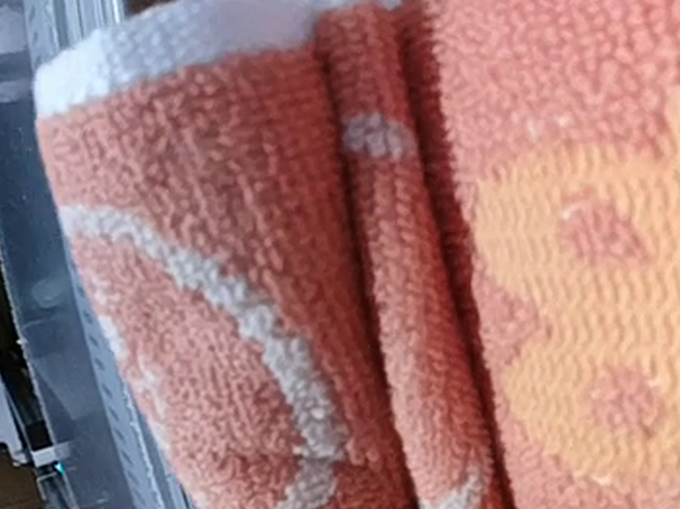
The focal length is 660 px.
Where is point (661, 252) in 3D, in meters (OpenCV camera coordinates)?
(0.027, 0.000, 0.052)

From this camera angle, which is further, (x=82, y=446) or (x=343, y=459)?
(x=82, y=446)

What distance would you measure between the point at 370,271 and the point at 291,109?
18 millimetres

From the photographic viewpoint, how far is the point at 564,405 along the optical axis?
0.062 metres

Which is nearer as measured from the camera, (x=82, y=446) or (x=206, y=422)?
(x=206, y=422)

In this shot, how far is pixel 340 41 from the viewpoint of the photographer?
0.207 feet

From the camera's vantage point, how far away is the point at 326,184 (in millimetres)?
64

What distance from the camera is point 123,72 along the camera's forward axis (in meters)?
0.059

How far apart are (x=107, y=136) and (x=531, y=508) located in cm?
6.0

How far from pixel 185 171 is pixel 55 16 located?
0.639 feet

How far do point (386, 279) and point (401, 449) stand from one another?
0.020 metres

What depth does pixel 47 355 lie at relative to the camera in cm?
45.4

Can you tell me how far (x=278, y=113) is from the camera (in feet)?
0.198

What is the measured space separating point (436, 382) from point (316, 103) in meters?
0.031

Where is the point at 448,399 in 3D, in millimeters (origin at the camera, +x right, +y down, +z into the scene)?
(11, 15, 67)

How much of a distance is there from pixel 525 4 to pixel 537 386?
0.121 feet

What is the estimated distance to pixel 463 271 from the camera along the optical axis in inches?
2.63

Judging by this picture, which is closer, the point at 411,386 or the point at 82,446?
the point at 411,386

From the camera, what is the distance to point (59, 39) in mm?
215

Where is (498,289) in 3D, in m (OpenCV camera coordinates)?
(0.016, 0.004, 0.064)

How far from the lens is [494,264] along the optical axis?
0.064 metres
